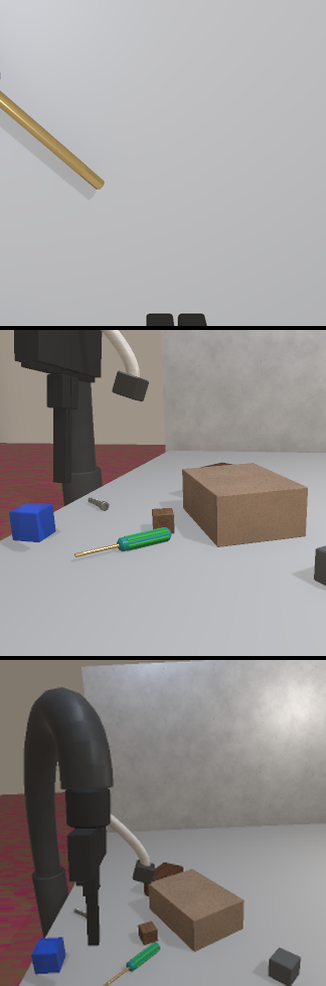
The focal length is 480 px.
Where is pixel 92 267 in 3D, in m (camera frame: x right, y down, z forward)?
(-0.032, 0.047, 0.216)

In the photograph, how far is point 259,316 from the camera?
0.243 m

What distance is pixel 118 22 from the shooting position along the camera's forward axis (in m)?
0.183

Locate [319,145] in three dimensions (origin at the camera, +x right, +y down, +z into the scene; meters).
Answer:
(0.069, -0.008, 0.217)

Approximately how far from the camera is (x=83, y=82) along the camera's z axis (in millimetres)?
188

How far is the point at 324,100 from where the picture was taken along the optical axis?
0.210 meters

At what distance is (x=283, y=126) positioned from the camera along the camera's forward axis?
21.0 cm

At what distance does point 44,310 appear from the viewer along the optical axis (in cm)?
21.9

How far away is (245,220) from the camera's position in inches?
8.78

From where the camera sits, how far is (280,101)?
20.6 centimetres

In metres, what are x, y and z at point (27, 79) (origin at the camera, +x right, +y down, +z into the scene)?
(-0.052, -0.032, 0.183)

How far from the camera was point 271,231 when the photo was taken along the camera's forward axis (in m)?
0.228
